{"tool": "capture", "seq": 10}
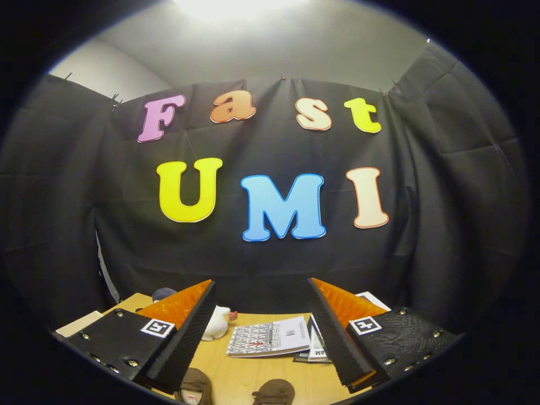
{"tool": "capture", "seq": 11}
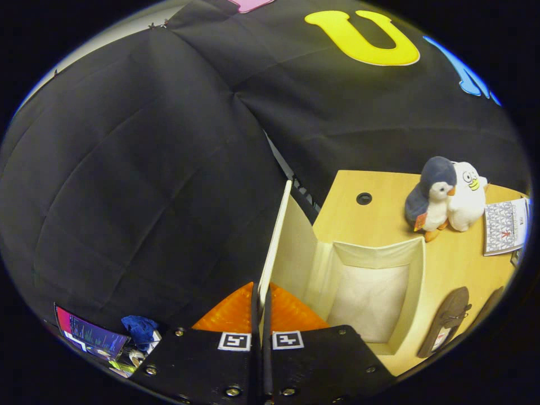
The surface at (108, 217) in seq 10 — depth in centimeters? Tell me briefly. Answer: Approximately 73.6 centimetres.
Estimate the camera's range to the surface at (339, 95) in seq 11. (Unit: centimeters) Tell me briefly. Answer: Approximately 49.9 centimetres.
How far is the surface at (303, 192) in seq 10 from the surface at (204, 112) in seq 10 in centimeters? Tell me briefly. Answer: approx 66.3 centimetres
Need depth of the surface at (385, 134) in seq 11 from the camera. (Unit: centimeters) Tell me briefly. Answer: That's 52.4 centimetres.
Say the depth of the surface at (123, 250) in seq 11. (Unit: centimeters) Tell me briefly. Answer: Approximately 47.9 centimetres.
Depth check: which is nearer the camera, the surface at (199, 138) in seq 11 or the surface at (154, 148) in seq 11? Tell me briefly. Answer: The surface at (154, 148) in seq 11.
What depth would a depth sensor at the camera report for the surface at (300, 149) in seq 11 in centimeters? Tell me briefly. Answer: That's 82.8 centimetres.
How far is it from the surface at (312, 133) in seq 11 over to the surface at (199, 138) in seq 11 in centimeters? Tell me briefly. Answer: Just about 45.5 centimetres.
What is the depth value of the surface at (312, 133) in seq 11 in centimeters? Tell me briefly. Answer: 70.6 centimetres.
